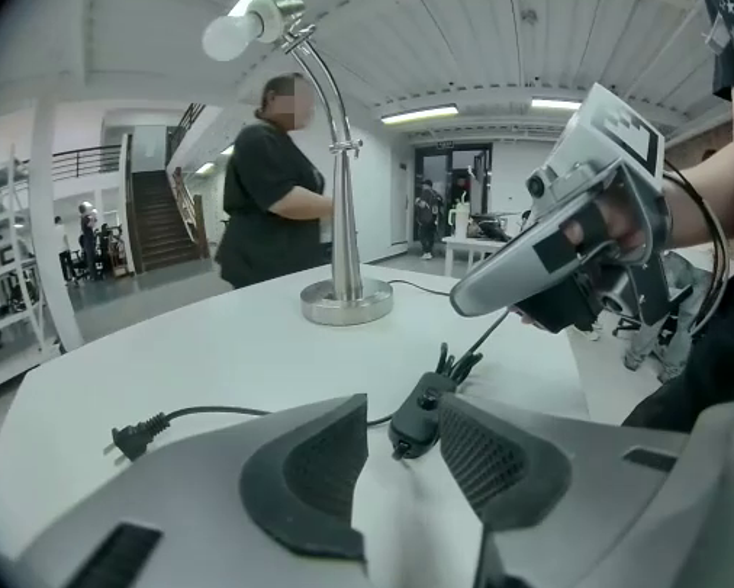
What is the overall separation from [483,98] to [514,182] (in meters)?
1.711

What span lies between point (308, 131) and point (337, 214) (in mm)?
3927

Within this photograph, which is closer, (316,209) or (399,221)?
(316,209)

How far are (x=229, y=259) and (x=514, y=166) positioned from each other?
15.356ft

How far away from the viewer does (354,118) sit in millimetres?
2968

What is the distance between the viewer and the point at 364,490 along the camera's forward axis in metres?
0.103

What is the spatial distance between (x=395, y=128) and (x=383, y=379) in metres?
4.869

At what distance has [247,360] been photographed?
22.6cm

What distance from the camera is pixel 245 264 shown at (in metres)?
0.671

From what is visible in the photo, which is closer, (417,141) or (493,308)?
(493,308)

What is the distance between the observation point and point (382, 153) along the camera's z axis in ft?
11.821

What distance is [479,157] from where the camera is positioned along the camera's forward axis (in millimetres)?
3548

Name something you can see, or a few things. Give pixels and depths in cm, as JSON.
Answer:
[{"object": "inline switch", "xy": [415, 418], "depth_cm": 11.5}, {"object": "person", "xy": [276, 183], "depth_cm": 61.1}, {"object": "lamp", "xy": [345, 301], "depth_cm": 30.8}]

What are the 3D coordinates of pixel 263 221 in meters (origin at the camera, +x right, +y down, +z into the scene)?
(-0.328, -0.223, 0.652)

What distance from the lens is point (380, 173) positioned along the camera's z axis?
368.6cm

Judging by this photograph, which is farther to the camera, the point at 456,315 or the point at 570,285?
the point at 456,315

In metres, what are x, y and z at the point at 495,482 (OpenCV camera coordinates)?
(0.047, 0.076, 0.061)

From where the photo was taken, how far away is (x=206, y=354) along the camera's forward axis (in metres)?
0.234
